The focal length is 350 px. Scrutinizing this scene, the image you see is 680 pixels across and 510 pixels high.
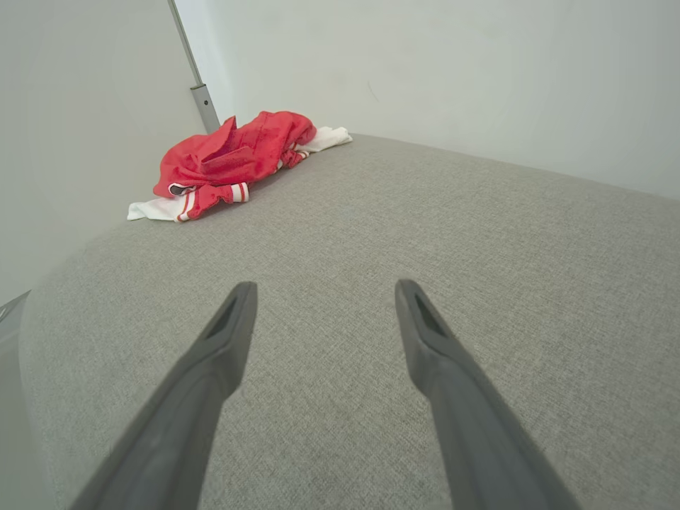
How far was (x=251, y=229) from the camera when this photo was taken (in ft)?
1.09

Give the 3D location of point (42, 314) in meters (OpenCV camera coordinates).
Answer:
(-0.304, 0.061, 0.338)

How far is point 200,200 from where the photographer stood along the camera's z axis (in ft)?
1.25

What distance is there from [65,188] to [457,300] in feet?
3.28

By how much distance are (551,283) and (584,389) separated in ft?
0.24

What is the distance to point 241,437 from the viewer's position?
0.18 m

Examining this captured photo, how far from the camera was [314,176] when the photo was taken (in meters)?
0.41

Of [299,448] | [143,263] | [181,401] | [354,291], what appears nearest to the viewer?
[181,401]

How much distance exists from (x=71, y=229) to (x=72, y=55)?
0.41 meters

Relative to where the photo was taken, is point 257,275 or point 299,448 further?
point 257,275

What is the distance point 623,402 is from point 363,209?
23.1 centimetres

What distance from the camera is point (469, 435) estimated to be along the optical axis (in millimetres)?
64

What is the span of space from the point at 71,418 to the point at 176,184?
26.7cm

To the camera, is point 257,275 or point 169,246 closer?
point 257,275

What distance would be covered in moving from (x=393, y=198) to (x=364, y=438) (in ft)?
0.73

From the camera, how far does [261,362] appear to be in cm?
20.9

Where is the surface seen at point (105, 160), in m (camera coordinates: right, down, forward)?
(-0.602, -0.242, 0.886)

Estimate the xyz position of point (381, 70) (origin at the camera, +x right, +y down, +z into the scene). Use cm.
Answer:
(7.4, -32.9, 63.9)

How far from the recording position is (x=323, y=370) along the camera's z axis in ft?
0.64

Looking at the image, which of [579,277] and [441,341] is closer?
[441,341]

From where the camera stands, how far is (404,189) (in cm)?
34.4

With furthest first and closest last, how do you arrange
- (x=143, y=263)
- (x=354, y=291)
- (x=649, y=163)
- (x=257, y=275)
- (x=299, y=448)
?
1. (x=649, y=163)
2. (x=143, y=263)
3. (x=257, y=275)
4. (x=354, y=291)
5. (x=299, y=448)

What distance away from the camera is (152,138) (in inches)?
37.19
